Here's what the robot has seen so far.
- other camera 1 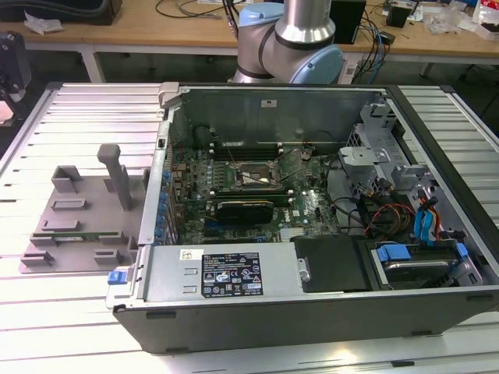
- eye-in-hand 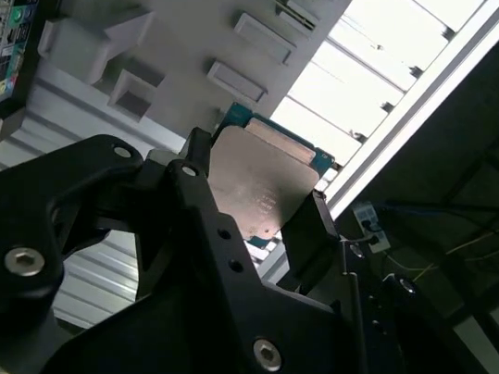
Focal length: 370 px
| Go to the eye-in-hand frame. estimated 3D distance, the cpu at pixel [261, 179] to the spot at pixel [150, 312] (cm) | 8 |
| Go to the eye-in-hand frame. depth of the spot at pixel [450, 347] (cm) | 9 |
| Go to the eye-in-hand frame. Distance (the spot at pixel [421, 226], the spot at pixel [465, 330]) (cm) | 61 |
